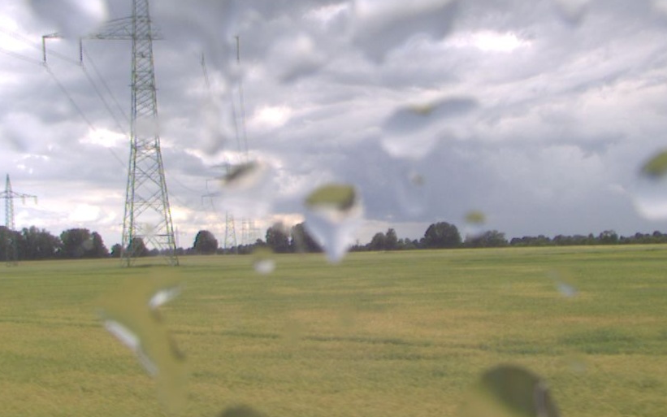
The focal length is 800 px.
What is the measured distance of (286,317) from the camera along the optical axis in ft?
98.3

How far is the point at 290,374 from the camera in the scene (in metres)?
14.9

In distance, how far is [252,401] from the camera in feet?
38.0

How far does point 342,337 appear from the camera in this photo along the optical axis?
854 inches

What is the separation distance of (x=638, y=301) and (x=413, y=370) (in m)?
22.1

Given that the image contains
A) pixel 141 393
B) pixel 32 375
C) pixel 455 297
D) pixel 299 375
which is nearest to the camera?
pixel 141 393

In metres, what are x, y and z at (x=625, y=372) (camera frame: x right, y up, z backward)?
(5.44, -2.93, -14.57)

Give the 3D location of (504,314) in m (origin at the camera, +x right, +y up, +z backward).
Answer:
(6.12, -3.68, -28.29)

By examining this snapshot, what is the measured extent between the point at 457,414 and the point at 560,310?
20330 millimetres

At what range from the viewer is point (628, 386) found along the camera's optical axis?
12.6 meters

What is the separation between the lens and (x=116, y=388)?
13196 millimetres

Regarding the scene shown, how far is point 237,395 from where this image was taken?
1219 centimetres

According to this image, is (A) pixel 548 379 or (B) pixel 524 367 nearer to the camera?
(A) pixel 548 379

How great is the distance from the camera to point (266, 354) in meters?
18.2

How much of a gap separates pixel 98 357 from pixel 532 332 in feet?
38.0

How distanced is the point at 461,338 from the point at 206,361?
7425 millimetres

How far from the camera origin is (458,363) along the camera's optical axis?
16309 mm

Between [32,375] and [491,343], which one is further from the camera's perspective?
[491,343]

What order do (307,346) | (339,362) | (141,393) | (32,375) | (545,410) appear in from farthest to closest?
1. (307,346)
2. (339,362)
3. (32,375)
4. (141,393)
5. (545,410)

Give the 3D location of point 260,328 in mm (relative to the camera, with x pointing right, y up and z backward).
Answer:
(-2280, -3621, -24729)

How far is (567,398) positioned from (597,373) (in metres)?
2.76

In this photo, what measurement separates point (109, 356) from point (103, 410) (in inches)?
294

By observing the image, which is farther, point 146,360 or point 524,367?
point 146,360
